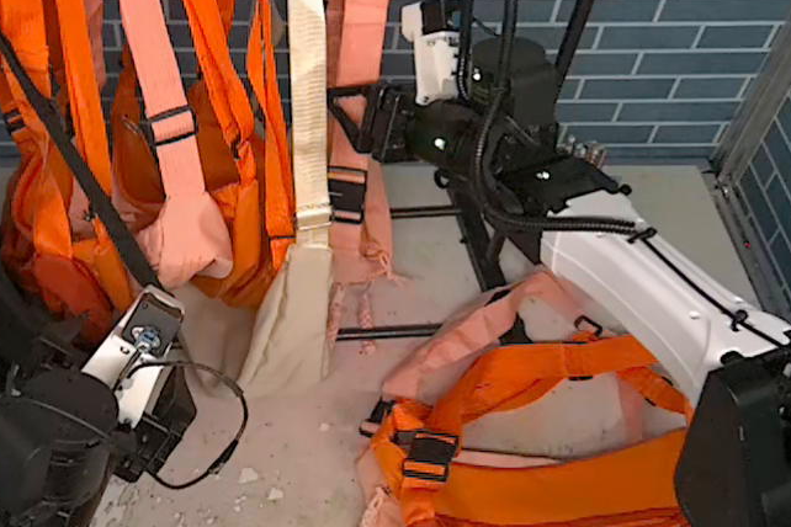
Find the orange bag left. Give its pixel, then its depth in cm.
(62, 235), 88.2 cm
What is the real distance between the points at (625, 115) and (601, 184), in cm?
59.8
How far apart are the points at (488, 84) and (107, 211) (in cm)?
35.7
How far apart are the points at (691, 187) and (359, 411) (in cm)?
59.5
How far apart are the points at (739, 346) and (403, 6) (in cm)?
41.2
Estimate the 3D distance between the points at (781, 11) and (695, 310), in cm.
71.0
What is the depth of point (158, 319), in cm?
58.4
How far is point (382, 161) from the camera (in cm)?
80.3
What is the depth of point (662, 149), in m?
1.273
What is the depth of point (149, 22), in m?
0.757
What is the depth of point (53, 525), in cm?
52.7
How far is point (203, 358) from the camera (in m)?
0.990
